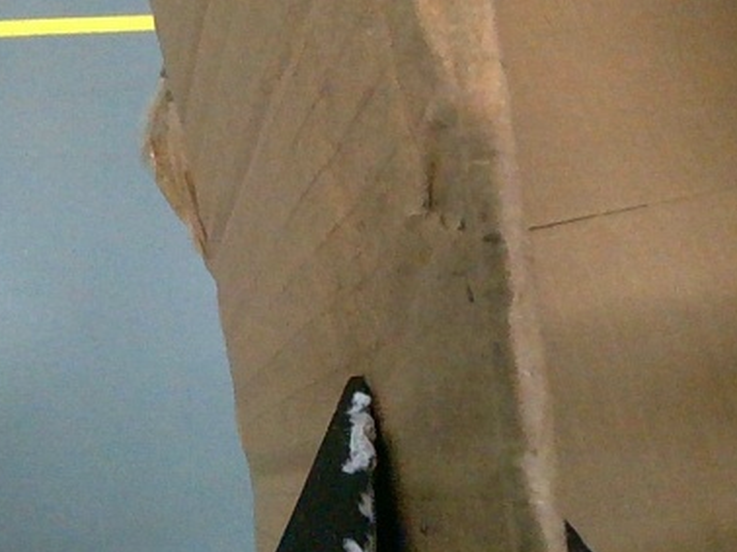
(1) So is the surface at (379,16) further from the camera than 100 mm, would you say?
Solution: No
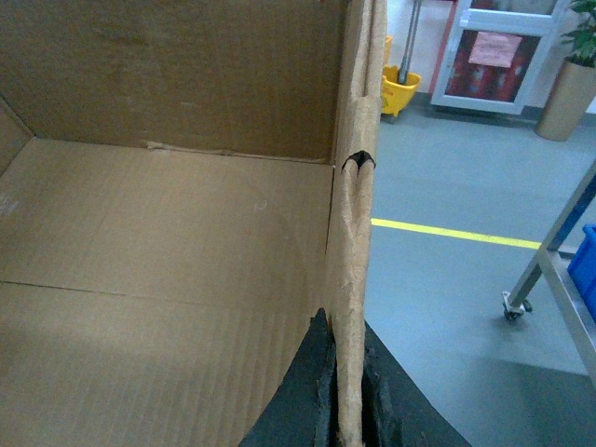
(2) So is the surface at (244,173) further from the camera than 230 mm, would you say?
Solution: Yes
